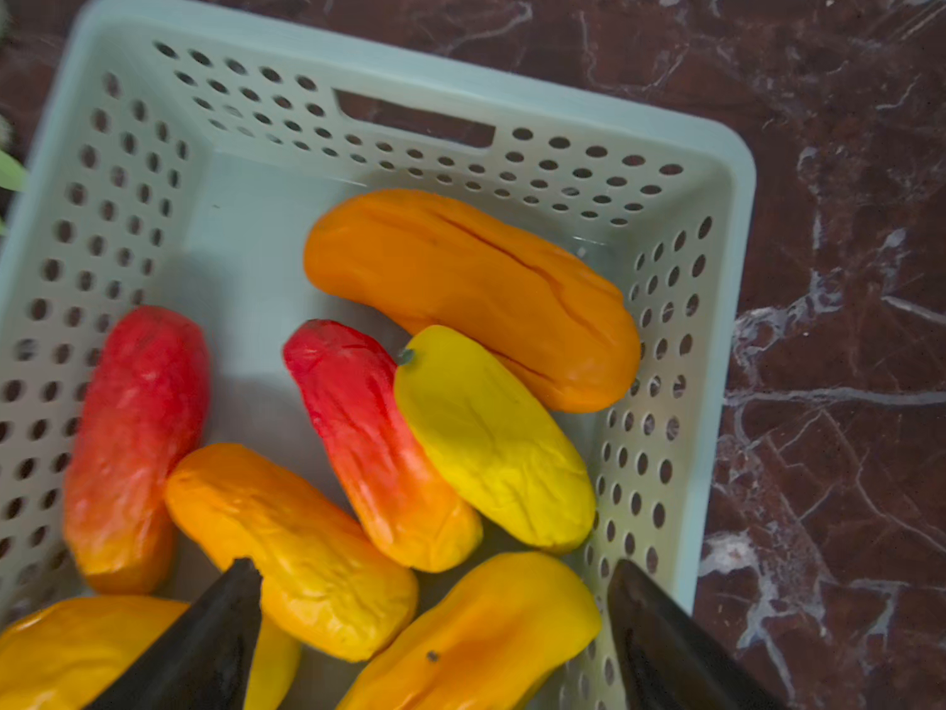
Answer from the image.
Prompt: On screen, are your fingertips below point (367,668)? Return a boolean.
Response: false

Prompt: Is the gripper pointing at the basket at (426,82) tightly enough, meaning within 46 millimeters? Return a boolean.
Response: false

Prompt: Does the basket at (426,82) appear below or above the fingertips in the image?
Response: above

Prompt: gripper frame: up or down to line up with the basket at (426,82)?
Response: up

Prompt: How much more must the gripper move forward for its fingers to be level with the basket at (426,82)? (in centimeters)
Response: 11.8 centimeters

